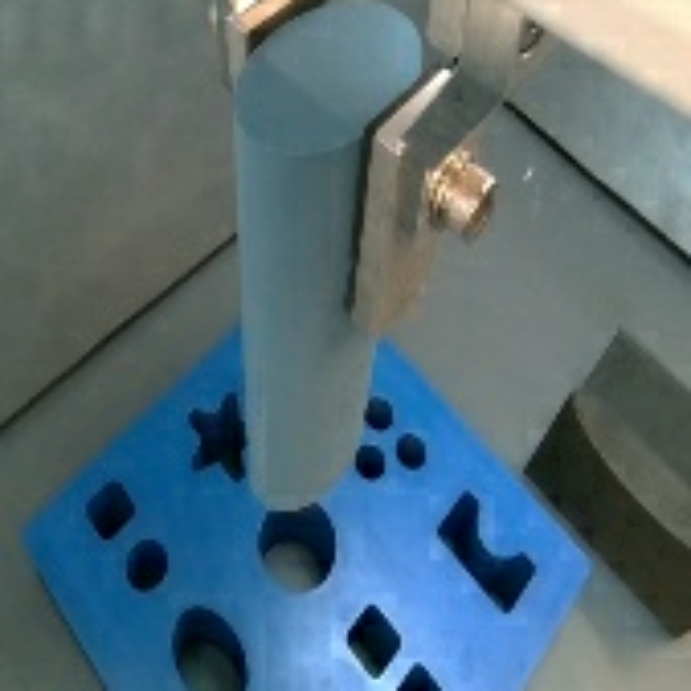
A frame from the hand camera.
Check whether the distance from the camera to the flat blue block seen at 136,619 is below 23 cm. no
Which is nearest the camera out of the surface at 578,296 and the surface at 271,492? surface at 271,492
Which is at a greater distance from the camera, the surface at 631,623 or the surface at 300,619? surface at 631,623
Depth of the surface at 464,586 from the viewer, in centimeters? 35.4
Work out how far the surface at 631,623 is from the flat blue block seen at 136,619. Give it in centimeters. 30.1
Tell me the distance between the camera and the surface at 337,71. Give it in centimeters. 12.3
